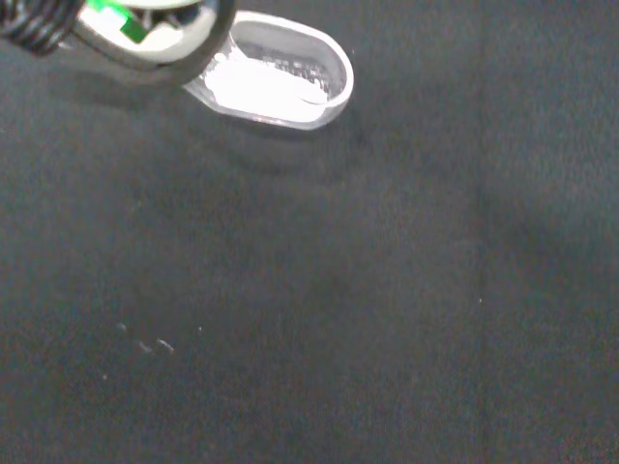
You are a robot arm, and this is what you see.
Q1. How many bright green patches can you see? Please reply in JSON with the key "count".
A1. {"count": 1}

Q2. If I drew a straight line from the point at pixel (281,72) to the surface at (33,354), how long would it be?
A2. My estimate is 12.4 centimeters.

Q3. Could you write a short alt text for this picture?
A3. A shiny, clear rounded piece sticks out beside a round device above a mostly bare dark surface.

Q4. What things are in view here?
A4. Clear rounded piece, round device, black ribbed cable, dark surface

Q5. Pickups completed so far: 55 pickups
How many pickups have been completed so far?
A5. So far, 55 pickups have been completed.

